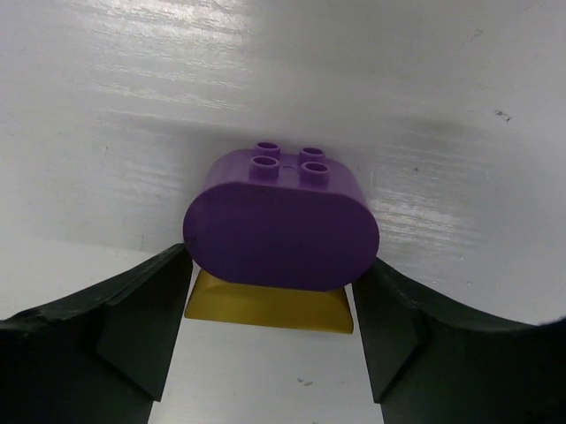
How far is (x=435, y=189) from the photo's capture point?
136 mm

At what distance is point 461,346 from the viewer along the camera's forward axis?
5.6 cm

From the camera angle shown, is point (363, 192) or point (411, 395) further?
point (363, 192)

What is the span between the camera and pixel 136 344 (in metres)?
0.095

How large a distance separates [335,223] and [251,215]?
1.01 inches

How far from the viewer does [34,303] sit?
166 mm

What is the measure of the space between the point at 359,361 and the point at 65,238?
0.508 ft

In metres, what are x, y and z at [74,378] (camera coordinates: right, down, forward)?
(-0.041, 0.032, 0.067)

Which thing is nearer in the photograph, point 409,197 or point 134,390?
point 134,390

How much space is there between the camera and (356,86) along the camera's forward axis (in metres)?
0.119

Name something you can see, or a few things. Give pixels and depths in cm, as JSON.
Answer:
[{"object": "yellow lego", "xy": [270, 308], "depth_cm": 12.5}, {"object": "purple rounded lego", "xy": [282, 230], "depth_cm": 10.7}]

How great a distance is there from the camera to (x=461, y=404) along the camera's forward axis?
61 mm

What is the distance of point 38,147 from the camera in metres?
0.130

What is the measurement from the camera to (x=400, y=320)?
84 millimetres

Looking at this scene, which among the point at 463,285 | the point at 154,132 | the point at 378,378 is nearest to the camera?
the point at 378,378

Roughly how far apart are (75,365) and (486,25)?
0.476 ft

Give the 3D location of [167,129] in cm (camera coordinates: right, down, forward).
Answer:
(-4.2, -3.1, 12.6)

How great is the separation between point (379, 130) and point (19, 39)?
0.125 meters
